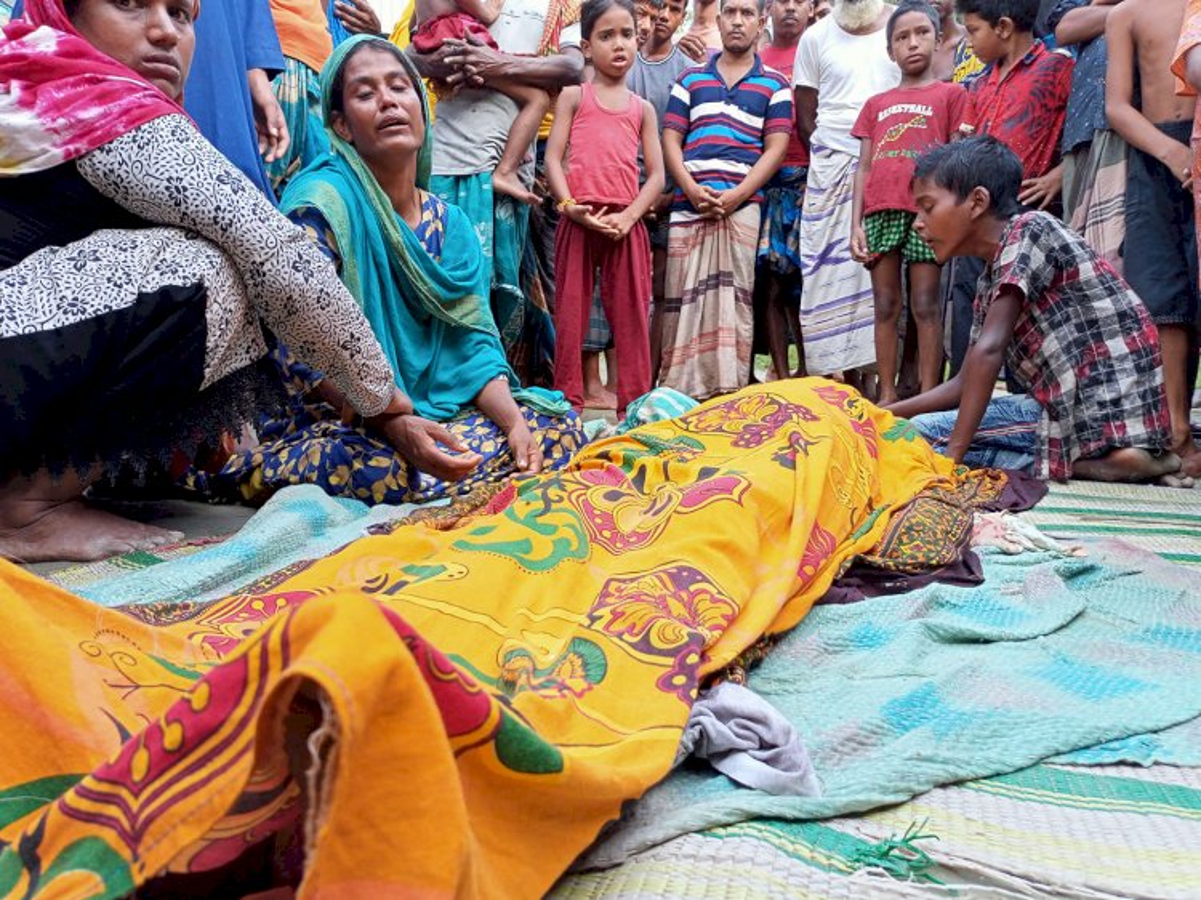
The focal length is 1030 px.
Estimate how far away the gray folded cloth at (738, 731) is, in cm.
117.8
